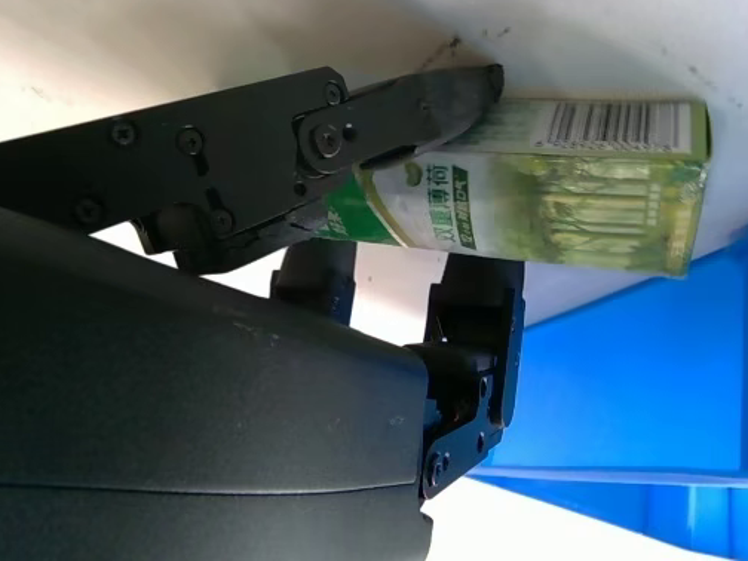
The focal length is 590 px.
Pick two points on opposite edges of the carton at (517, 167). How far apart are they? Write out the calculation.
Actual span ≈ 4.0 cm
Endpoints: (507, 259), (525, 98)
Span in pixels = √((525 − 507)² + (259 − 98)²) = 162 px
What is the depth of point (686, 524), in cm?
31.3
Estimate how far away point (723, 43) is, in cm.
11.9
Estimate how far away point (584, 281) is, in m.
0.231
